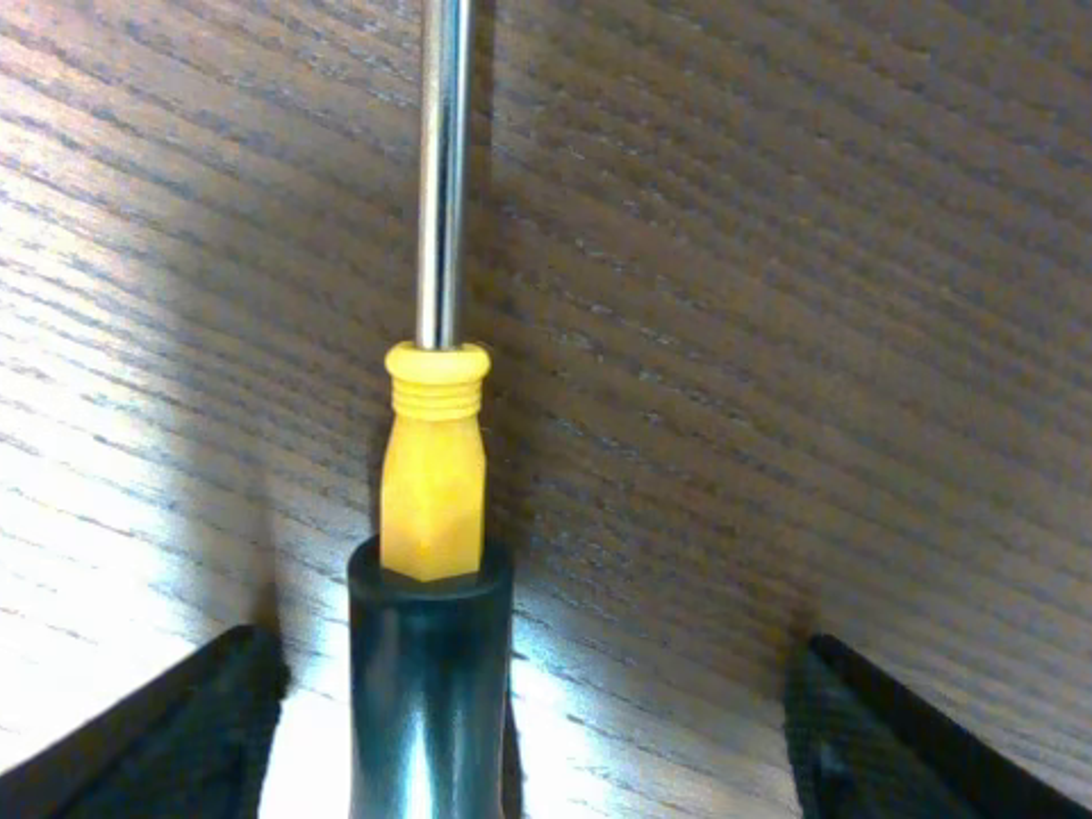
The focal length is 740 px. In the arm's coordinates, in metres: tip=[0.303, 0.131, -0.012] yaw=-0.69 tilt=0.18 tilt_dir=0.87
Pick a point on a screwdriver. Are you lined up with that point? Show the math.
Screwdriver: pixel (431, 576)
Going straight down, the gripper lands at: (528, 659)
Error right in the image ≈ -0.010 m
Error up in the image ≈ 0.020 m
Image right, in the arm's axes = (cos(yaw), sin(yaw)) = (cos(-0.69), sin(-0.69)) = (0.771, -0.637)
Image up, in the arm's axes = (-sin(yaw), cos(yaw)) = (0.637, 0.771)
Move = error right * image right + error up * image up = -0.010 * (0.771, -0.637) + 0.020 * (0.637, 0.771) = (0.005, 0.022) m
Target = tip + move = (0.303, 0.131) + (0.005, 0.022) = (0.308, 0.153) m
Length of the move = sqrt(0.005^2 + 0.022^2) = 0.023 m
Lined up (within 0.02 m)? 0.023 >= 0.02, so no
